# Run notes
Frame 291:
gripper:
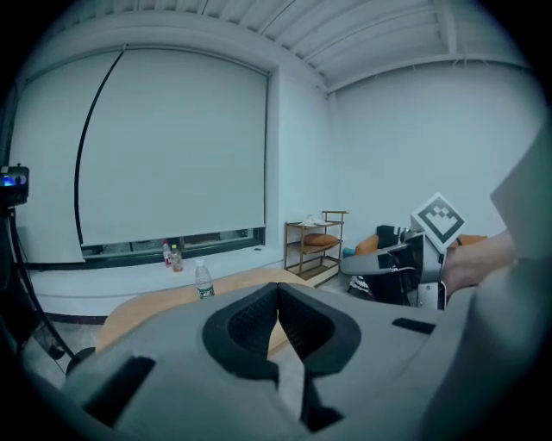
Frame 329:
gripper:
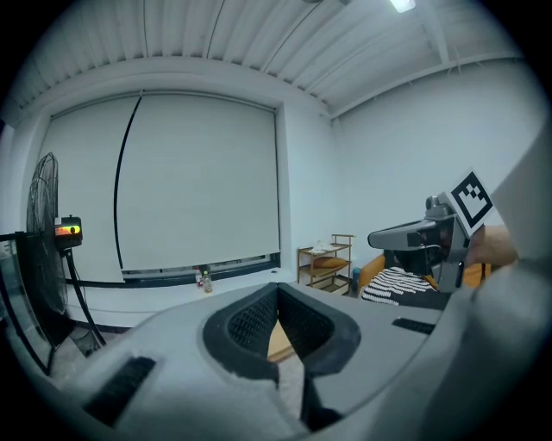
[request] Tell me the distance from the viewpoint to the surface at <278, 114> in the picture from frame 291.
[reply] The distance between the lens and the surface at <278, 114> in the picture from frame 291 is 3.8 feet.
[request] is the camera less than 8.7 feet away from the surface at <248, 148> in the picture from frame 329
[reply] yes
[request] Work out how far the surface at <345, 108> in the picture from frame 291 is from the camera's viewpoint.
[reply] The estimated depth of the surface at <345, 108> in the picture from frame 291 from the camera is 5.0 feet.
